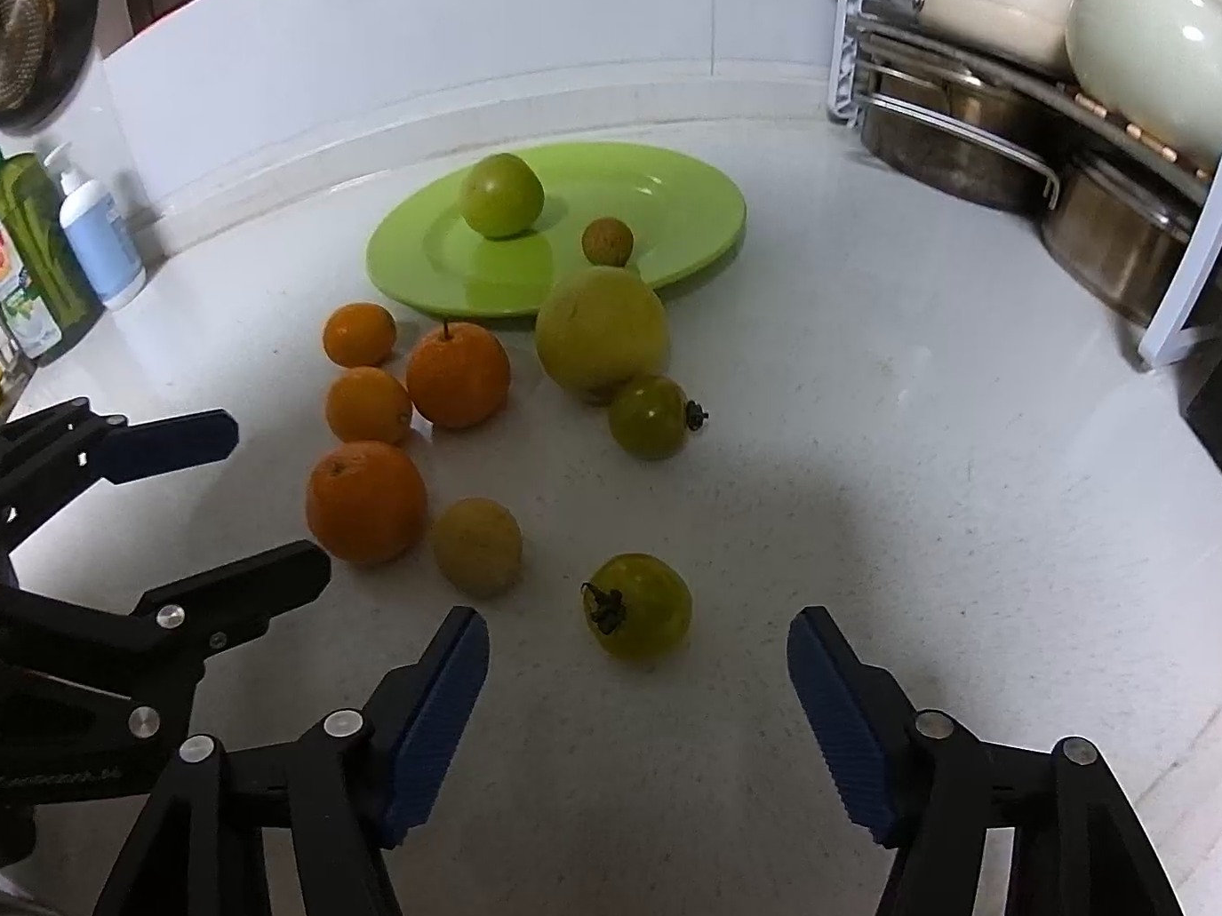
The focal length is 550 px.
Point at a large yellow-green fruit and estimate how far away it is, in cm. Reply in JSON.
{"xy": [603, 329], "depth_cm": 18.1}
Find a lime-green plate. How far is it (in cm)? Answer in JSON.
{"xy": [682, 209], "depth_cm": 29.4}
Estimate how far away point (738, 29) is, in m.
0.39
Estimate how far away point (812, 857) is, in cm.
11.0
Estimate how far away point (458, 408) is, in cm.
19.0
